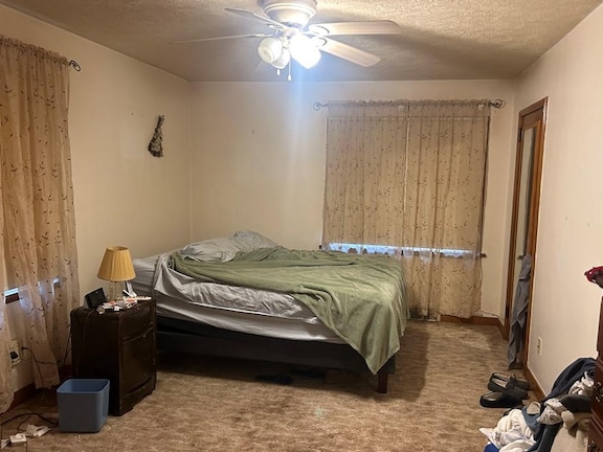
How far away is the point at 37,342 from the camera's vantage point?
298 cm

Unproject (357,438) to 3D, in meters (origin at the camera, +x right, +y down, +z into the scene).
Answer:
(0.31, 1.19, 2.64)

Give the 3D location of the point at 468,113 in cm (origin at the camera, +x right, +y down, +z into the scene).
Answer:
(159, -107, 450)

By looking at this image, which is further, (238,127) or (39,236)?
(238,127)

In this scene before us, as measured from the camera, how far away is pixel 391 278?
361 cm

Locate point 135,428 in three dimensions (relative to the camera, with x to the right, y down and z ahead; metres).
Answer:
(-0.95, 1.16, 2.72)

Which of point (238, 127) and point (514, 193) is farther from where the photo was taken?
point (238, 127)

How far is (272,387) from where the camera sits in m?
3.26

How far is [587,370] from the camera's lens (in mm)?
1710

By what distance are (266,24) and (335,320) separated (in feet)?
6.06

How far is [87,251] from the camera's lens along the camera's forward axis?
3.54 metres

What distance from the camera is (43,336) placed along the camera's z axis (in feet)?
9.86

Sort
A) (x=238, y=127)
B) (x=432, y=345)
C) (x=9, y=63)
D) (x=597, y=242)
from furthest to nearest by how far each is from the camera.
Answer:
(x=238, y=127)
(x=432, y=345)
(x=9, y=63)
(x=597, y=242)

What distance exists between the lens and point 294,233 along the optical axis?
5095 millimetres

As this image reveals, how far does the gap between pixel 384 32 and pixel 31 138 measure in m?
2.15

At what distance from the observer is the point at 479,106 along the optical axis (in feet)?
14.7

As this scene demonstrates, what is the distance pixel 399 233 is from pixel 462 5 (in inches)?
102

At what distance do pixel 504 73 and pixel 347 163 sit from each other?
5.33ft

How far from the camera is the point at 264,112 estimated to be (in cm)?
502

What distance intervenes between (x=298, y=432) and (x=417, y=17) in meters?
2.43

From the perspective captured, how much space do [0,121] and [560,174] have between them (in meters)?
3.28

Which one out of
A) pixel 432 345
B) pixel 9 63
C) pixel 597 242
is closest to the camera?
pixel 597 242
